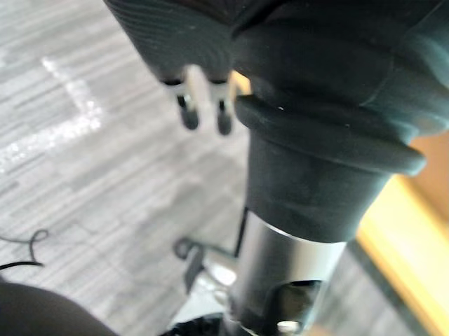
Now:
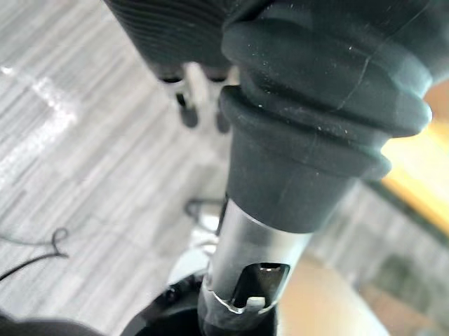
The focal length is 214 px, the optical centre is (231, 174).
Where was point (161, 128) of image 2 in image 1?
[177, 158]
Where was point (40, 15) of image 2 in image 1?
[97, 24]
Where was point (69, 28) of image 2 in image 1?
[120, 44]
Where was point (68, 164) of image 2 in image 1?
[72, 168]
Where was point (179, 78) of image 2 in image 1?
on the gripper
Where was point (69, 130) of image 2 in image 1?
[86, 135]
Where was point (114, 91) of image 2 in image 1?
[143, 111]
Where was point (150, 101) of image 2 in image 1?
[174, 130]
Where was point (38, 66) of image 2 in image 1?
[79, 69]
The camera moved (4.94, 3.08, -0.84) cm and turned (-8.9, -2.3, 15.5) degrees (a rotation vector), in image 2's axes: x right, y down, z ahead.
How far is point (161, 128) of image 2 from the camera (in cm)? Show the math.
In image 1: (177, 158)
Lens distortion: small
Without the rotation = (177, 158) rotated by (8.9, 2.3, -15.5) degrees = (178, 139)
Disparity in x = 178 - 161 = 17 px
Pixels from centre = 178 - 231 = -53 px
Depth = (focal length * move right - pixels from centre * move ahead) / disparity = (214 * 4.94 - (-53) * (-0.84)) / 17 = (1057.16 - 44.52) / 17 = 1012.64 / 17 = 59.6 cm
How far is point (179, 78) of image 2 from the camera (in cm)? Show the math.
In image 1: it moves with the camera, so can't triangulate
Depth by eye ≈ 15.0 cm
